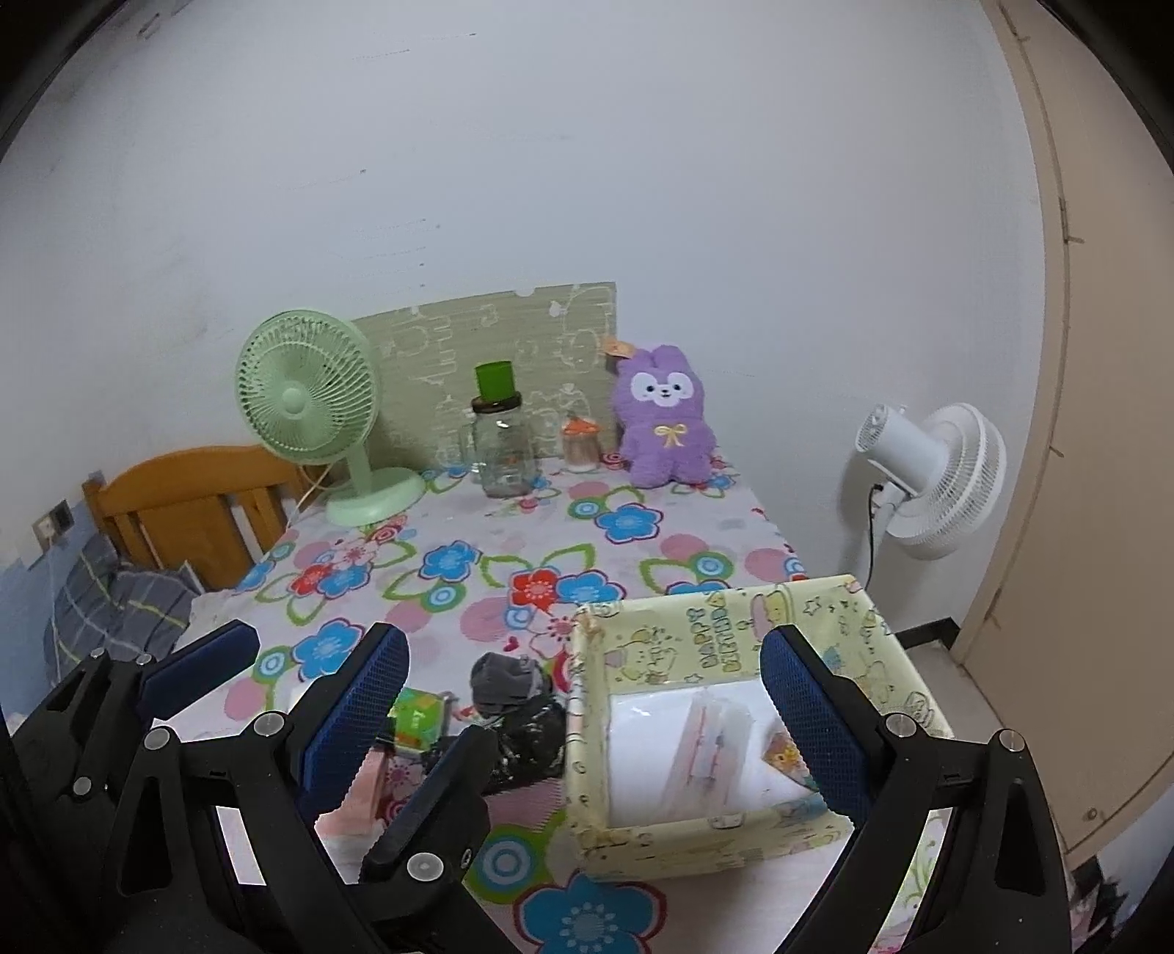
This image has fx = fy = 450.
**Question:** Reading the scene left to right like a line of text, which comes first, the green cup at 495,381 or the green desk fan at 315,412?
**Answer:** The green desk fan.

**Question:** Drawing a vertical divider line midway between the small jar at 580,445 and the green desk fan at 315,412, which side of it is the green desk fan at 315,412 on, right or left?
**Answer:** Left.

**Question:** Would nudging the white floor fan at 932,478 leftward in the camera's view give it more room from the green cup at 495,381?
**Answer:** No.

